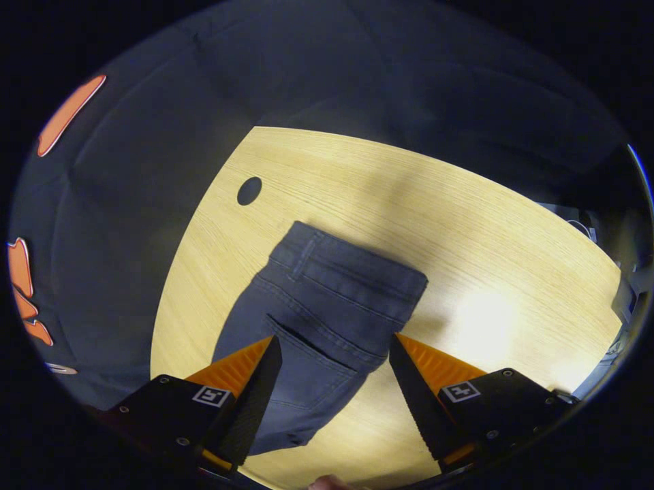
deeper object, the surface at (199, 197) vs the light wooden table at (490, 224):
the surface at (199, 197)
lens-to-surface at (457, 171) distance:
20.6 cm
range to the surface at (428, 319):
18.1 cm
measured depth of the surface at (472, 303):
16.6 cm
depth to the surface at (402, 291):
19.1 cm
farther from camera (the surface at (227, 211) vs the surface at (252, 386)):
the surface at (227, 211)
